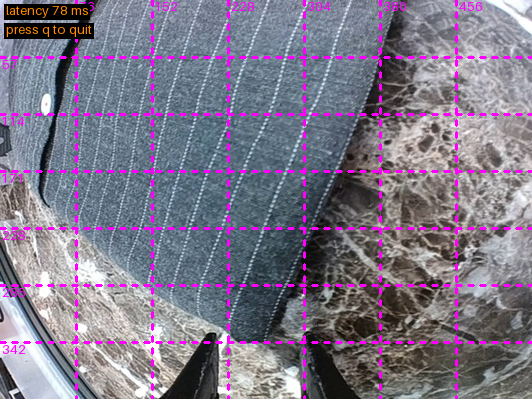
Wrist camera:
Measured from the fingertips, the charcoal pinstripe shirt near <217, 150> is 70 mm away.
